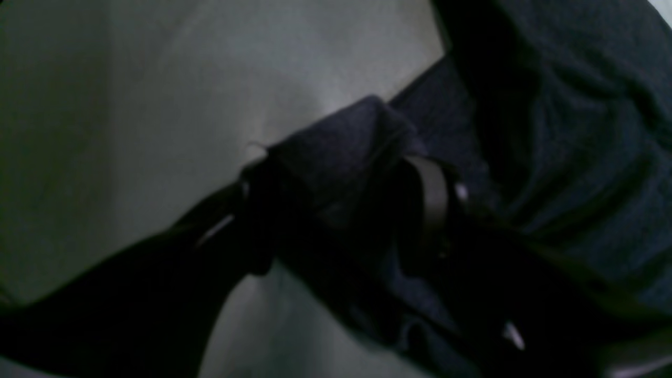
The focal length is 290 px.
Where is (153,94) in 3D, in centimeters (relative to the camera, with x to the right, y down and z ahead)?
(-9.6, -4.9, 14.4)

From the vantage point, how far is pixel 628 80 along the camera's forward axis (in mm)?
180

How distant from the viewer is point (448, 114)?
170 millimetres

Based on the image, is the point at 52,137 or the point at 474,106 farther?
the point at 474,106

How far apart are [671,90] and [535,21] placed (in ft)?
0.389

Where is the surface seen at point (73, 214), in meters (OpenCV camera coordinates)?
(-0.128, 0.011, 0.134)

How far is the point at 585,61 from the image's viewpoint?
173 mm

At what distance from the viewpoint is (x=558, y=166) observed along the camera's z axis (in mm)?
165

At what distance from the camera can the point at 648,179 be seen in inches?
7.53

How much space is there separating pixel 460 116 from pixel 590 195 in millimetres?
91

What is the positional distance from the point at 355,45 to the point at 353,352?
17.1 cm

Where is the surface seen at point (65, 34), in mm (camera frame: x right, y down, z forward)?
(-136, -78, 138)

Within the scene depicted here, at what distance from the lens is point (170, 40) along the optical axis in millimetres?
147

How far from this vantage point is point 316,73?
15.9cm

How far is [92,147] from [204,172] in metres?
0.053

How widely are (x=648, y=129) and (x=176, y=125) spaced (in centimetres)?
30.6

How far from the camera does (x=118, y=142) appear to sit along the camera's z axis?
0.139 metres

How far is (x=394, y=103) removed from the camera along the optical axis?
165mm
